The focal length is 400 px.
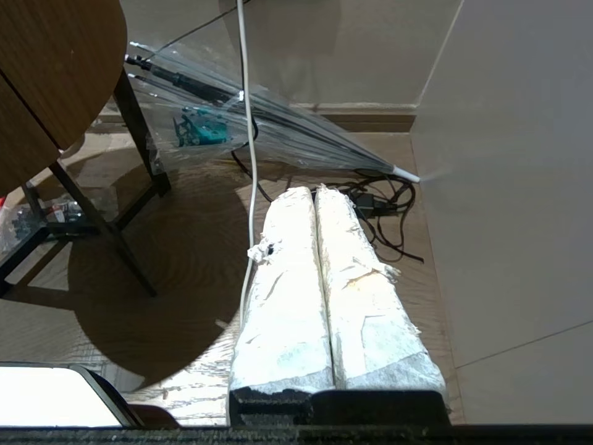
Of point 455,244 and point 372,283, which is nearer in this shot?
point 372,283

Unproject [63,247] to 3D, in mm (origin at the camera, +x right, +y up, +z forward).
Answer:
(-453, -49, 744)

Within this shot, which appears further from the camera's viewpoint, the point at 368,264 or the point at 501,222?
the point at 501,222

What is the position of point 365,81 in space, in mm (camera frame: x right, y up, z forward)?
(135, 278, 783)

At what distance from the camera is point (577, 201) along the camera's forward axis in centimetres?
40.2

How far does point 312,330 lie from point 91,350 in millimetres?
717

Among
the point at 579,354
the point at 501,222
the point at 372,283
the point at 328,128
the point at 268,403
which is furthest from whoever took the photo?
the point at 328,128

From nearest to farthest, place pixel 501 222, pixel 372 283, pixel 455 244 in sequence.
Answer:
pixel 372 283 < pixel 501 222 < pixel 455 244

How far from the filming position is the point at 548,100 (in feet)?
1.443

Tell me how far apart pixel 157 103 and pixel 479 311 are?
654mm

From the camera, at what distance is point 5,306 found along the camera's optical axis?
68.3cm

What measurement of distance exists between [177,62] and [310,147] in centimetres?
29.8

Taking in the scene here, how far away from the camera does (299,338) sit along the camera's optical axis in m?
0.074

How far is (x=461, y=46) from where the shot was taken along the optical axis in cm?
64.3

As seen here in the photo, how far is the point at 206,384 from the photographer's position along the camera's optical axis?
65.2 centimetres

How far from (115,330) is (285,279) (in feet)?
2.290

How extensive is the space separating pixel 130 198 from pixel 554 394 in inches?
30.72

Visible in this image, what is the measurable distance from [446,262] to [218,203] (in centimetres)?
45.1

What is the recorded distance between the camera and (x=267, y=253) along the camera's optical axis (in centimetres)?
9.6

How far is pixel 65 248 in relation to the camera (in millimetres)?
742

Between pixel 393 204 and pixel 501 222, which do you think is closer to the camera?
pixel 501 222

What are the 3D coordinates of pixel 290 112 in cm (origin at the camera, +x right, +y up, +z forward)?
(-1.4, 21.7, 77.8)

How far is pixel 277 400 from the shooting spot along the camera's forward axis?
0.220 ft
